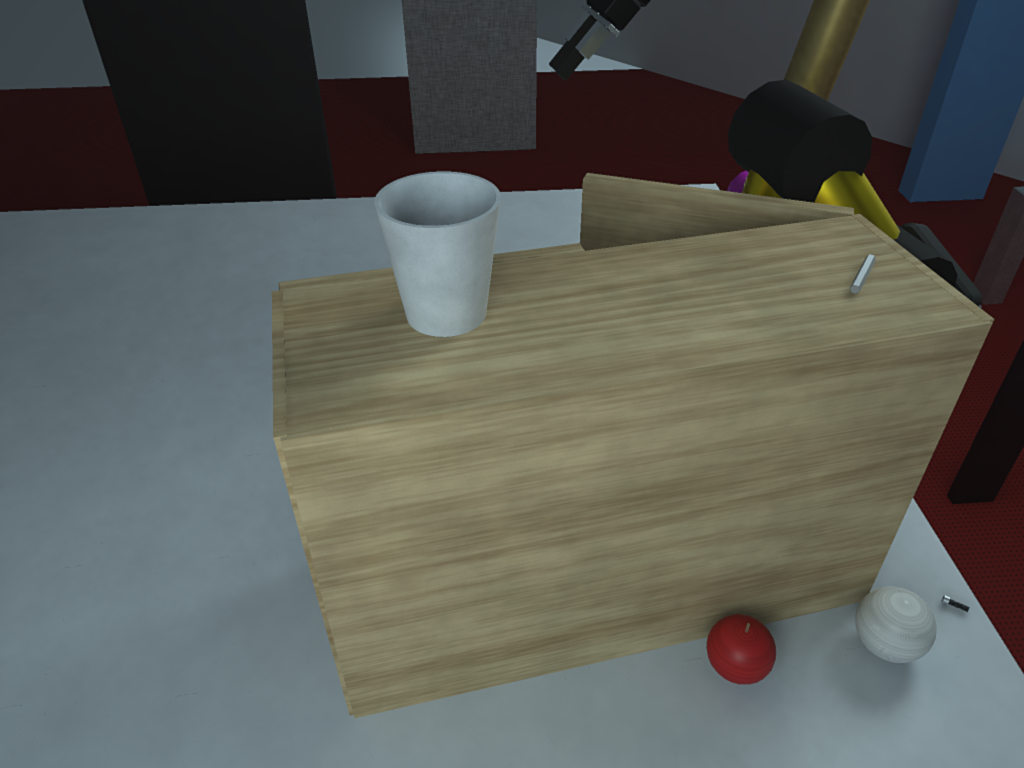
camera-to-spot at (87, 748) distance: 66.8 cm
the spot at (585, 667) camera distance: 72.2 cm
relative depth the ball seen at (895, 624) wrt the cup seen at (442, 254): 18.1 cm
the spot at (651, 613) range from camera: 69.6 cm
